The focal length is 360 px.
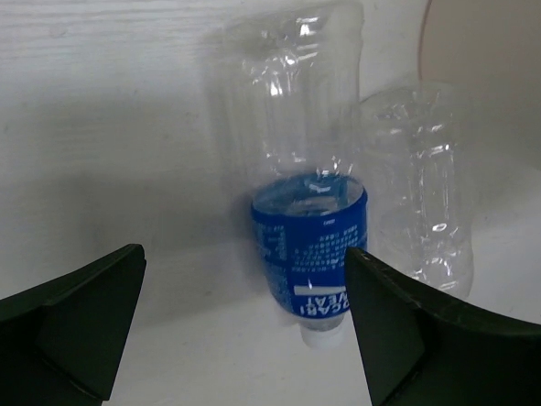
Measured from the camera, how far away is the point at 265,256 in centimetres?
20.6

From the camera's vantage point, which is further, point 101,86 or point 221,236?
point 221,236

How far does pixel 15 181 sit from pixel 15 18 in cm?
7.3

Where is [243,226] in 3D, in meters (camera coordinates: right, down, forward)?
(-0.017, 0.015, 0.232)

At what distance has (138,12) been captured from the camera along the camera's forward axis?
16.7 cm

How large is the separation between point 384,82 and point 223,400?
0.27 metres

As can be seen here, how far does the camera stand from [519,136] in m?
0.21

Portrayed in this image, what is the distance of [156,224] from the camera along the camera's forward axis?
20.8cm

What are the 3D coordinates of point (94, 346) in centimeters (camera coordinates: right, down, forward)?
(-5.3, 4.3, 10.3)

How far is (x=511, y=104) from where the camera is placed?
206mm

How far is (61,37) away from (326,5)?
0.14m

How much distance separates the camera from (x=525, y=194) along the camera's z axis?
0.34 meters

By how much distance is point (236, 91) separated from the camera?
7.81 inches

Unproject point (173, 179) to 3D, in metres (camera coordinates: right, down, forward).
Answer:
(-0.055, -0.013, 0.202)

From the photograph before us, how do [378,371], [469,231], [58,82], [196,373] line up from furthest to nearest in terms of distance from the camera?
[469,231]
[196,373]
[58,82]
[378,371]

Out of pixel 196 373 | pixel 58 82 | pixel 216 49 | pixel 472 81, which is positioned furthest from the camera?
pixel 196 373

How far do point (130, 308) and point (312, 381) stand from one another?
0.788 ft

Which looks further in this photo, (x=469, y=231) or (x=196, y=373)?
(x=469, y=231)

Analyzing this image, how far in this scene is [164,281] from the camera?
0.22m

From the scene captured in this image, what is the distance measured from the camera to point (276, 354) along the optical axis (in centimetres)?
28.8

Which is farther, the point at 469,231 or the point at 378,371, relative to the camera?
the point at 469,231

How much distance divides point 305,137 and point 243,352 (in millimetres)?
169

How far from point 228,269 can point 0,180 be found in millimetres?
138
